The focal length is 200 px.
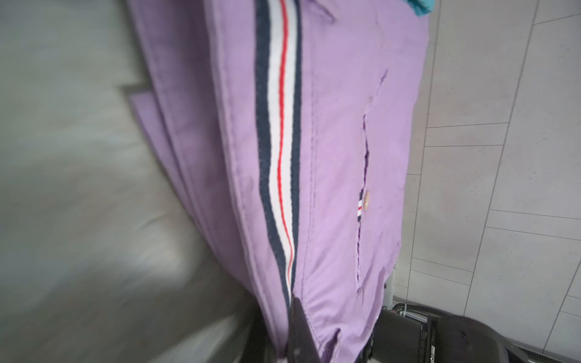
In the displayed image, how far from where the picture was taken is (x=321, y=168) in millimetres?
88

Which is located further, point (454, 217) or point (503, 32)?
point (454, 217)

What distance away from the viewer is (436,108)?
43.5 centimetres

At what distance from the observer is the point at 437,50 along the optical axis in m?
0.413

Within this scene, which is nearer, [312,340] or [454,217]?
[312,340]

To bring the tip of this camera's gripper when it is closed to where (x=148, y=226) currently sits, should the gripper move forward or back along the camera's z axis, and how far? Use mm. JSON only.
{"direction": "back", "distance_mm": 44}

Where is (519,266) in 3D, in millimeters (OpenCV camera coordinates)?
(511, 168, 442)

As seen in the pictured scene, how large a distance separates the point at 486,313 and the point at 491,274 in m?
0.106

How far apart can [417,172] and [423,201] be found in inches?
2.72

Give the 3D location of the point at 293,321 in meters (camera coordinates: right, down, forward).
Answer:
(0.003, 0.047, 0.074)

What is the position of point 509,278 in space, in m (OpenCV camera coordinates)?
(0.504, 0.198, 0.456)

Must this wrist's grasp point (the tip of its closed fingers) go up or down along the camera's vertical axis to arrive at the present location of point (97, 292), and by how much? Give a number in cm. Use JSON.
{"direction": "up", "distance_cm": 2.7}

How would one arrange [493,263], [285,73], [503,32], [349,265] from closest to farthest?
1. [285,73]
2. [349,265]
3. [503,32]
4. [493,263]

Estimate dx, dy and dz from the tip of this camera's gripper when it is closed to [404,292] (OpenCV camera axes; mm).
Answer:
(343, 245, 494)

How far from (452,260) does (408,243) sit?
0.098 metres

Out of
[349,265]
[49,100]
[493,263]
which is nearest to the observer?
[49,100]

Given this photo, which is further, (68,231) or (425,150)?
(425,150)

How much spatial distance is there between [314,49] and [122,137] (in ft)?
0.202

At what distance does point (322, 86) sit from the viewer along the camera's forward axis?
0.077 metres

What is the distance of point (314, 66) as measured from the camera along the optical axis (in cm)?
7.1

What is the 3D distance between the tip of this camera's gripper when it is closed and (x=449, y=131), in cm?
51.2

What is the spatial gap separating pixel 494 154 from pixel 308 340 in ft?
1.790

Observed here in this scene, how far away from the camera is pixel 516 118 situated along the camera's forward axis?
377mm

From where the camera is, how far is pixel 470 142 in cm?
42.3

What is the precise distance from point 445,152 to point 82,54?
1.871 ft

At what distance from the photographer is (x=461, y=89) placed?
0.407 m

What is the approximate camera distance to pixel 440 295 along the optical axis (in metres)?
0.539
